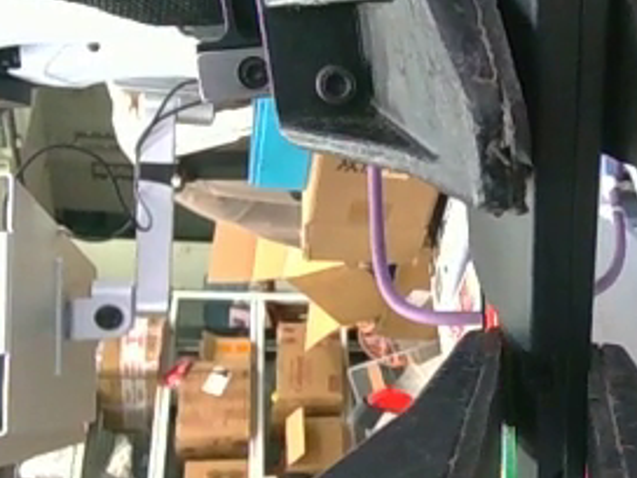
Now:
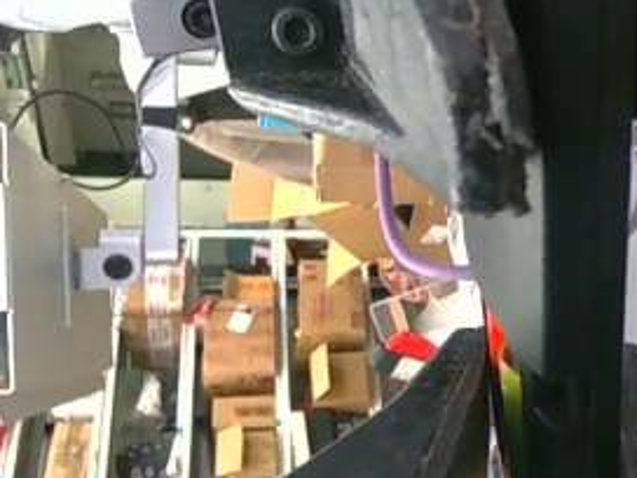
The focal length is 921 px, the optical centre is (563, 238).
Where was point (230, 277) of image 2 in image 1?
[208, 339]
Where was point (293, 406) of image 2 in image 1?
[267, 471]
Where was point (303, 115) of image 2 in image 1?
[346, 149]
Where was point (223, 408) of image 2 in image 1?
[195, 472]
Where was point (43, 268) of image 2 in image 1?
[38, 315]
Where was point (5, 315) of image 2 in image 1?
[2, 358]
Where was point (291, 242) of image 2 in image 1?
[270, 305]
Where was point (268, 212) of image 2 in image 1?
[248, 273]
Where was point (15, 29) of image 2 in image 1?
[38, 84]
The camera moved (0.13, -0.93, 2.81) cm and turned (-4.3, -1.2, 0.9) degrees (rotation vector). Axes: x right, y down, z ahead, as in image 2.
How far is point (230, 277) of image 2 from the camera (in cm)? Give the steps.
In image 1: (208, 339)
Lens distortion: small
With the camera's turn undone = (208, 339) rotated by (4.3, 1.2, -0.9) degrees = (233, 274)
Parallax in x = 233 − 230 = 3 px, too small to triangulate
Depth ≈ 391.0 cm
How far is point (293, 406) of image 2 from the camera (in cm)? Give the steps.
In image 1: (267, 471)
Lens distortion: small
With the camera's turn undone = (267, 471) rotated by (4.3, 1.2, -0.9) degrees = (296, 402)
Parallax in y = 402 − 406 = -4 px, too small to triangulate
Depth ≈ 349.8 cm
